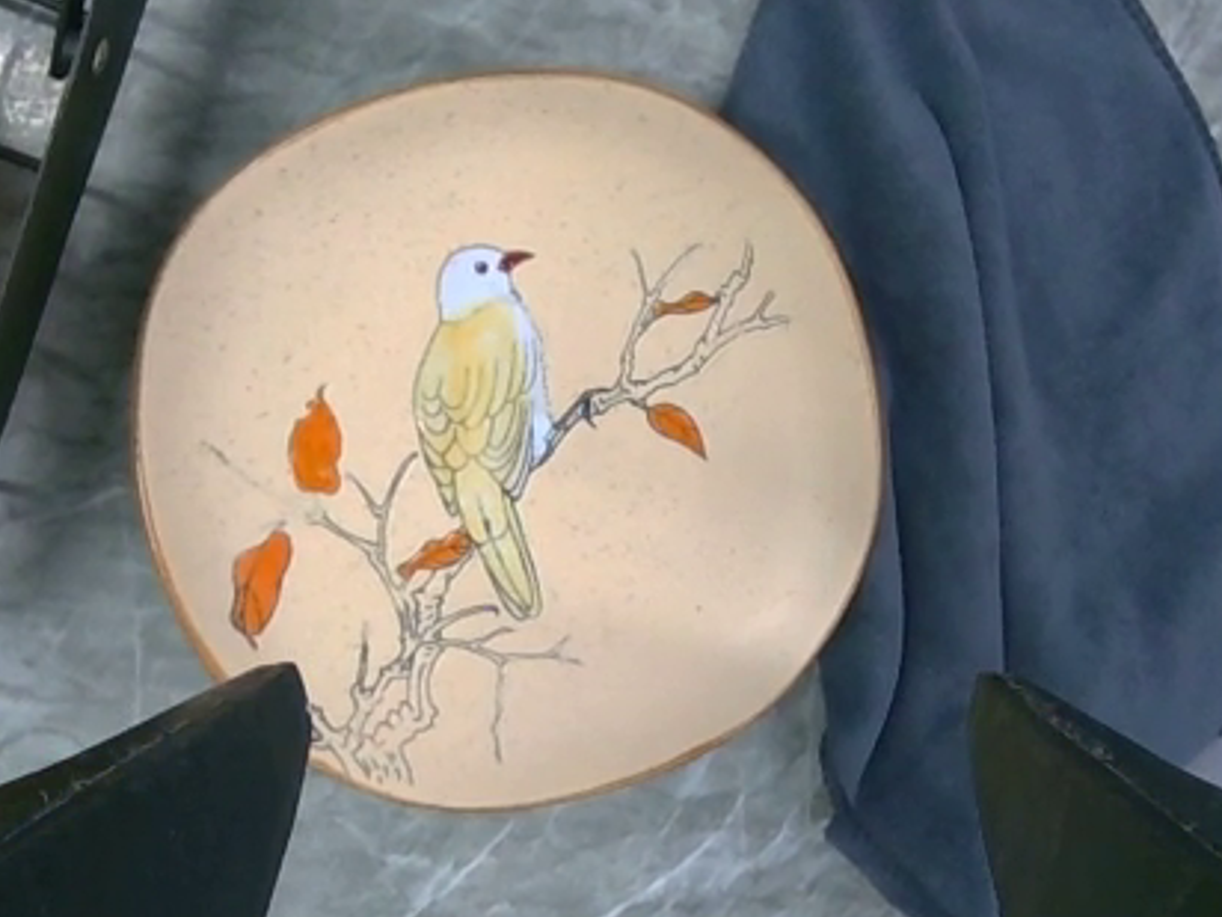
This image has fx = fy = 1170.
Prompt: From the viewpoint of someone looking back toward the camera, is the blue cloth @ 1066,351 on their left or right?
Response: left

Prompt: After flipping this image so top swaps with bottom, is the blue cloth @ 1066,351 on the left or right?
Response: right

